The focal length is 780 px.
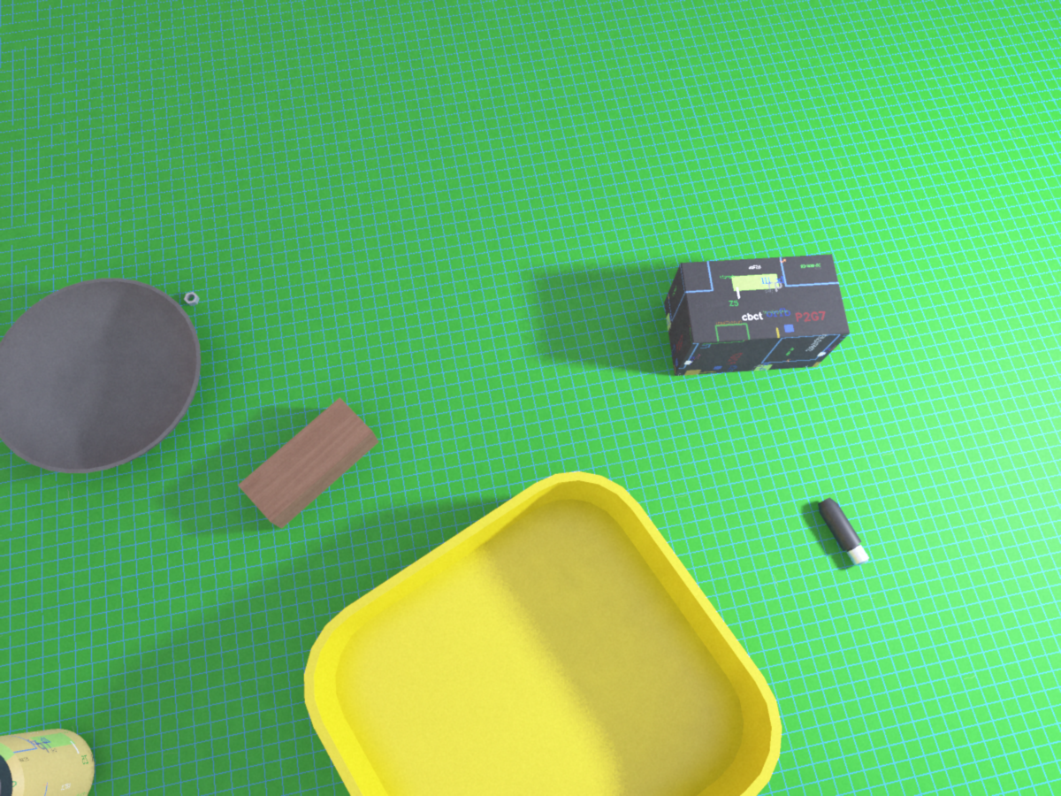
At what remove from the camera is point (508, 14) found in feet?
2.496

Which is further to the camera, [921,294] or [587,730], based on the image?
[921,294]

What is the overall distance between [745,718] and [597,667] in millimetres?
109

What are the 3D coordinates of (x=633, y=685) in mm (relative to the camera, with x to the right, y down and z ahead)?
(74, 206, 561)

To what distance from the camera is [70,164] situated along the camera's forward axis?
69.5cm

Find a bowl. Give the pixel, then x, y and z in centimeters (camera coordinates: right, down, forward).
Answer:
(96,375), at (-34.8, -1.8, 62.7)

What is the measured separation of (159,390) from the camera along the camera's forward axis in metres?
0.624

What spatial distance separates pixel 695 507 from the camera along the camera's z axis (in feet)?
1.990

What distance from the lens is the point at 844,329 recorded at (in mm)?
581

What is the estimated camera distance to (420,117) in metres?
0.720

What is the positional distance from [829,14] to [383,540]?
0.657 meters

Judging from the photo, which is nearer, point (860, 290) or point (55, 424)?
point (55, 424)

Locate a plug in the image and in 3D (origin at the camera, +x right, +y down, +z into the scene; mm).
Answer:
[843, 531], at (235, 100, 588)

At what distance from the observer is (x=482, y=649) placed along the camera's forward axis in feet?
1.858

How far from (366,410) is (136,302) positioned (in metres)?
0.206

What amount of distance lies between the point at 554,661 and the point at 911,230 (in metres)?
0.482

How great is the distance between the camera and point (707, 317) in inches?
22.92

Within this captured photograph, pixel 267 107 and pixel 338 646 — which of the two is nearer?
pixel 338 646

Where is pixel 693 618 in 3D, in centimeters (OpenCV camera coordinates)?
(11.6, 15.7, 55.6)
